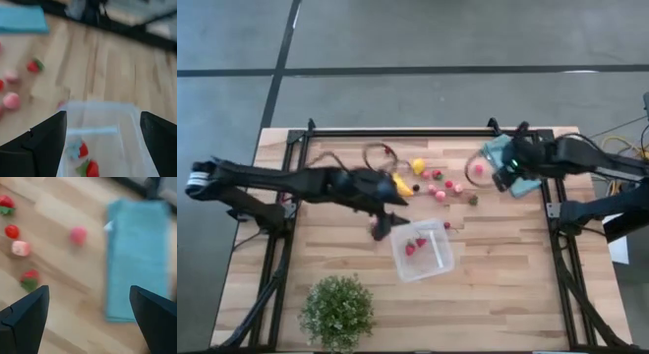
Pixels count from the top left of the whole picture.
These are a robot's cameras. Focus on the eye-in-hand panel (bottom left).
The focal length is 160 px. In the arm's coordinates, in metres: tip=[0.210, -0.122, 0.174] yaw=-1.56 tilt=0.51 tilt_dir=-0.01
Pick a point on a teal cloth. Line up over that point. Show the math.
Teal cloth: at (137, 258)
Where the gripper would land: (83, 290)
Offset right in the picture ~ 0.102 m
Offset up in the picture ~ 0.060 m
Picture right, in the arm's axes = (cos(yaw), sin(yaw)) = (cos(-1.56), sin(-1.56)) = (0.011, -1.000)
Picture up, in the arm's axes = (-sin(yaw), cos(yaw)) = (1.000, 0.011)
Move = offset right * picture right + offset up * picture up = 0.102 * (0.011, -1.000) + 0.060 * (1.000, 0.011) = (0.061, -0.101) m
Target = tip + move = (0.210, -0.122) + (0.061, -0.101) = (0.271, -0.223) m
Distance to move = sqrt(0.061**2 + (-0.101)**2) = 0.118 m
Lined up already (within 0.02 m)? 0.118 >= 0.02, so no
